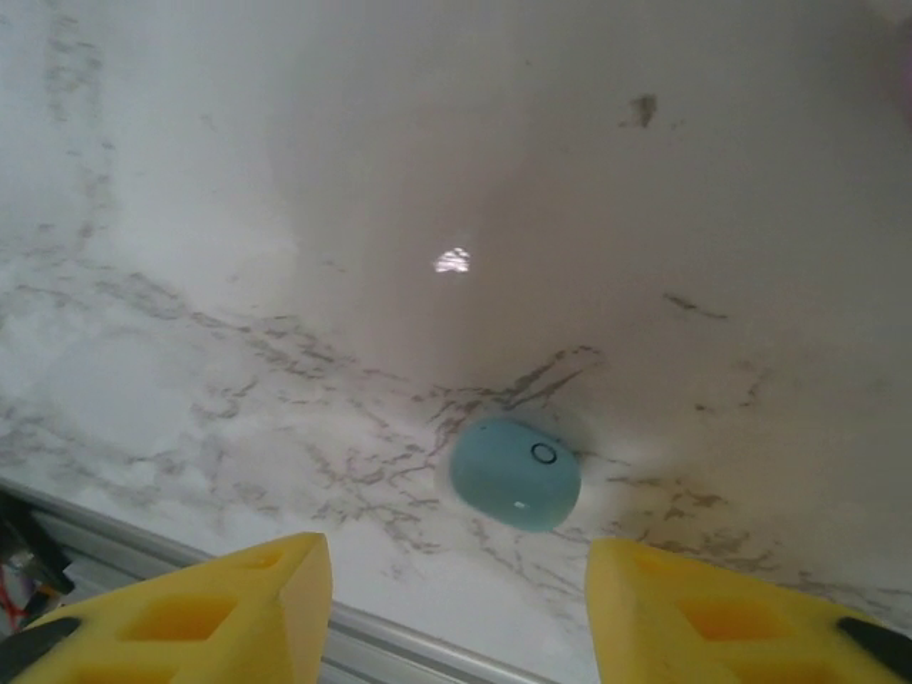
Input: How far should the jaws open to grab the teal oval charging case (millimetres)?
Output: 15 mm
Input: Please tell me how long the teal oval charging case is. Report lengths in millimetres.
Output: 21 mm
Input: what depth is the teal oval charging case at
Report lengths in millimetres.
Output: 85 mm
